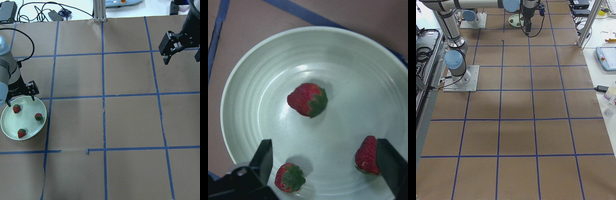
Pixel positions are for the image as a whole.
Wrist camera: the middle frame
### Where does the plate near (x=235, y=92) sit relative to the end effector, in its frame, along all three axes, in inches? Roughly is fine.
3 inches left / 1 inch up / 2 inches forward

